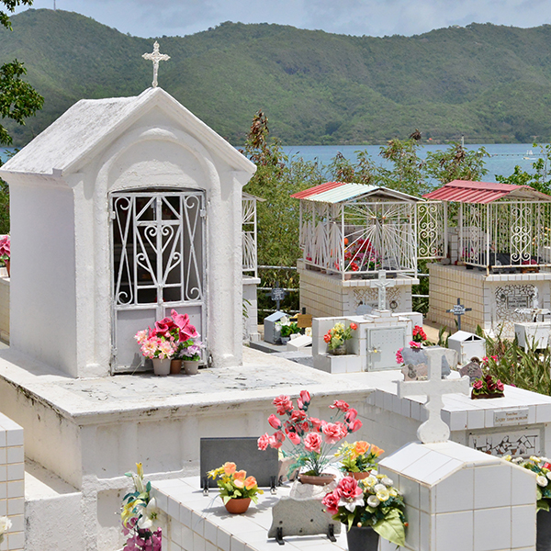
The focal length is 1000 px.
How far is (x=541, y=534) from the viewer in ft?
21.4

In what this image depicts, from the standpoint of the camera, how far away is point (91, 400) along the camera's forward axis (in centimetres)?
887

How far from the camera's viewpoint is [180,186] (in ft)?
33.3

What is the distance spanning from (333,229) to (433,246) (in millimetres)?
3080

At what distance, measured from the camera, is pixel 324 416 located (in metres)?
9.69

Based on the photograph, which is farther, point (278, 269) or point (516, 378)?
point (278, 269)

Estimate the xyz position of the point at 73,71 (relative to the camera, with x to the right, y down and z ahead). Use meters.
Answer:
(-15.60, -15.81, 77.25)

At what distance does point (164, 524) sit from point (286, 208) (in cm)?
1786

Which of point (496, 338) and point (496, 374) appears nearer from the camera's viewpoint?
point (496, 374)

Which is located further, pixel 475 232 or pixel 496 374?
pixel 475 232

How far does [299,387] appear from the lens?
9648 millimetres

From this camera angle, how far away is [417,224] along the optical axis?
858 inches

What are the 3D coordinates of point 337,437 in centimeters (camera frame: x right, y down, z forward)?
(40, 106, 651)

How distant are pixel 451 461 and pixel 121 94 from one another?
69594 millimetres

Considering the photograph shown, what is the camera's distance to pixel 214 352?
10.4m

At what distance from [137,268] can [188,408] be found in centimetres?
229

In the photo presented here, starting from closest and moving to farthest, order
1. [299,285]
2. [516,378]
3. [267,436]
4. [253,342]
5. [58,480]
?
[267,436], [58,480], [516,378], [253,342], [299,285]

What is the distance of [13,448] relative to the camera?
26.3ft

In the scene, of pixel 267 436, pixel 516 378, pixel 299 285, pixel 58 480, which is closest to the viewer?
pixel 267 436

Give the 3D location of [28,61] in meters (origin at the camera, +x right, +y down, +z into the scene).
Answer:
(-18.58, -16.03, 74.94)

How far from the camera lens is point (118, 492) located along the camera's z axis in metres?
8.78

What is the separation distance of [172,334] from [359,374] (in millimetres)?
3418

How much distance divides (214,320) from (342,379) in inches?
57.9
